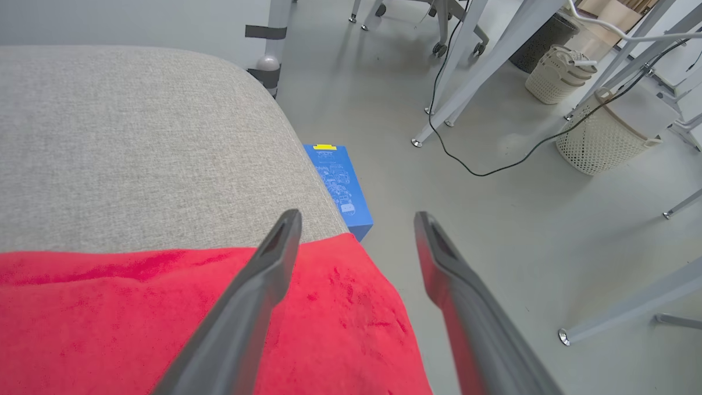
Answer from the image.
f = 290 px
Depth estimate for the point at 238,139, please. A rough figure will do.
Around 254 mm.
Camera distance of the point at 246,18? A rough figure will do.
Close to 449 mm.
Do you think the point at 163,32 or the point at 302,162 is closer to the camera?
The point at 302,162 is in front.
Estimate how far from the lens the point at 141,184 is. A rough figure will do.
Approximately 187 mm.
How long would a straight line from the point at 38,41 to the point at 141,184 be? A rough figure will do.
That's roughly 364 mm.
How far away from the viewer does the point at 38,41 sit? A rough figure will do.
That's 338 mm.
